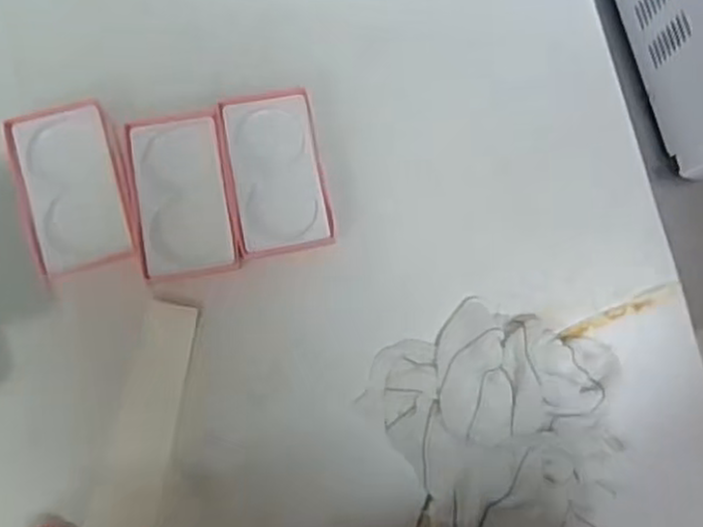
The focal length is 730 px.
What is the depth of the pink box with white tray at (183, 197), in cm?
64.2
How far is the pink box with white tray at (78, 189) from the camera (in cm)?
63.7
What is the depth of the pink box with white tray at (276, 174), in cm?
65.3
